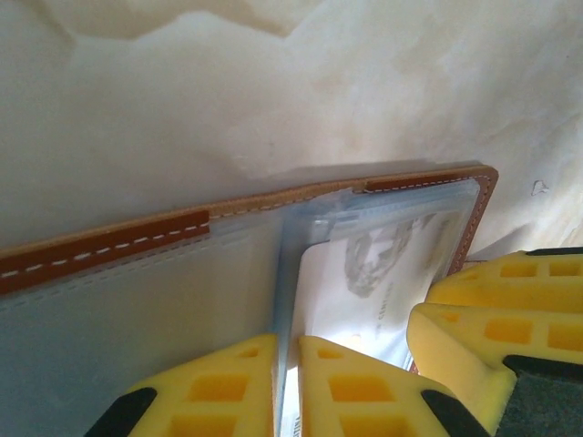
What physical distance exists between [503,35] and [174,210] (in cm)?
9.5

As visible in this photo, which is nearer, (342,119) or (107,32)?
(107,32)

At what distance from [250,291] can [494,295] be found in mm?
79

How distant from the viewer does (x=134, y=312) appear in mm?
70

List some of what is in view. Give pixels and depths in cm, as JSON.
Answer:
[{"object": "holder", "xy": [108, 240], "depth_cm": 6.2}]

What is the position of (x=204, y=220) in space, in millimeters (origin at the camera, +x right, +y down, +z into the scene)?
(-16, 0, 69)

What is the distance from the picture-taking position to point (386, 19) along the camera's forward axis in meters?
0.073

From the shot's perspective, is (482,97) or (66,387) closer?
(66,387)

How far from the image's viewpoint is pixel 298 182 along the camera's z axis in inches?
3.22

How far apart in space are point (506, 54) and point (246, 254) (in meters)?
0.090

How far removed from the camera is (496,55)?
0.096 meters

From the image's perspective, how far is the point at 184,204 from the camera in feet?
0.229

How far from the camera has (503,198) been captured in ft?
0.446

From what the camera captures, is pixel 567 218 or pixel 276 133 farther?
pixel 567 218

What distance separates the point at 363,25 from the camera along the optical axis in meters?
0.071

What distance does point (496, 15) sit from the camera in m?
0.089

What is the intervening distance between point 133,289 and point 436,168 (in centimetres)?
8.8

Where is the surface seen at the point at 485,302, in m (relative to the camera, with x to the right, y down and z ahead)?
(0.064, 0.026, 0.113)
